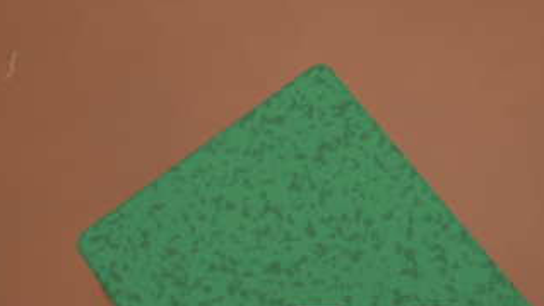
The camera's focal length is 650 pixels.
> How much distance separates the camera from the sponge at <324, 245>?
13.0 cm.
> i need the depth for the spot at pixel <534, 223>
Maybe 16.6 cm.
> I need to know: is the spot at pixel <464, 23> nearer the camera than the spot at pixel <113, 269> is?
No
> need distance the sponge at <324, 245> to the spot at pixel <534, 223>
Roughly 6.8 cm in a straight line.
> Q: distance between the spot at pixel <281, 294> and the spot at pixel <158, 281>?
Approximately 2.4 cm.
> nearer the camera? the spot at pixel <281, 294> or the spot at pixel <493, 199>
the spot at pixel <281, 294>
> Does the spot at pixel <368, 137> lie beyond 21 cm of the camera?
No
